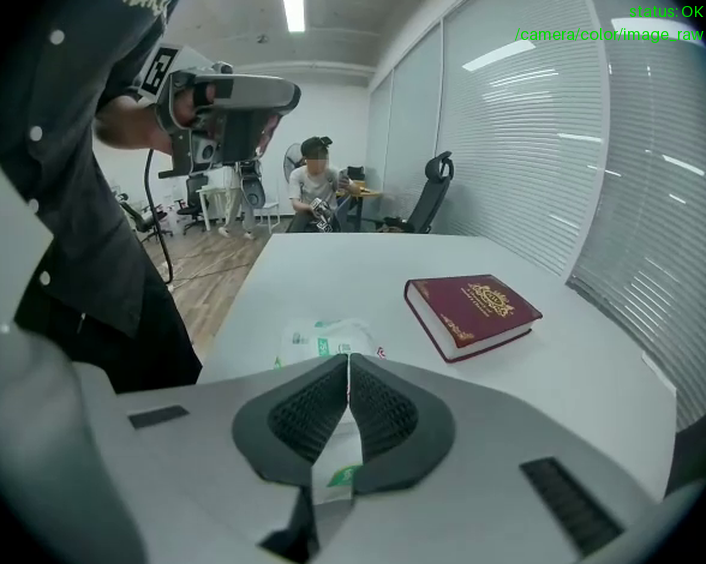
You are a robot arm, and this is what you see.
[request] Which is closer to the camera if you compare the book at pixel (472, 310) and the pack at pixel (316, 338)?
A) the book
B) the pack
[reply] B
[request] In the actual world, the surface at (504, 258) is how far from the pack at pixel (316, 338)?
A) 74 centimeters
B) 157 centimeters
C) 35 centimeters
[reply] A
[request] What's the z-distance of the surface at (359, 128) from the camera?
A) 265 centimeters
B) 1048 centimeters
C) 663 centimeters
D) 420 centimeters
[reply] A
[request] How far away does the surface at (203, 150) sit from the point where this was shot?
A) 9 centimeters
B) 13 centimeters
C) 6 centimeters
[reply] B
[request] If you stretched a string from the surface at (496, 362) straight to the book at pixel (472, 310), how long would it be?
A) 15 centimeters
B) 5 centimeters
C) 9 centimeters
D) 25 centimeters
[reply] C
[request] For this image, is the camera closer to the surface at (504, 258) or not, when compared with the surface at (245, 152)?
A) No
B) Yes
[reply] A
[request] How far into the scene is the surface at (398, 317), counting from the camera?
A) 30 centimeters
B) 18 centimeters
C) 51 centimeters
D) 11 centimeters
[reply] A
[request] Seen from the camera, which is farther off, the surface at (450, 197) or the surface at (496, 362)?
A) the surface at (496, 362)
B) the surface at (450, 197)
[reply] B
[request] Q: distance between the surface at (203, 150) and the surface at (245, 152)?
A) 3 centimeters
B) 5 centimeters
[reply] B
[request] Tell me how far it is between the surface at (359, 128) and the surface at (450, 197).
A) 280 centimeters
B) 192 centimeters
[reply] A
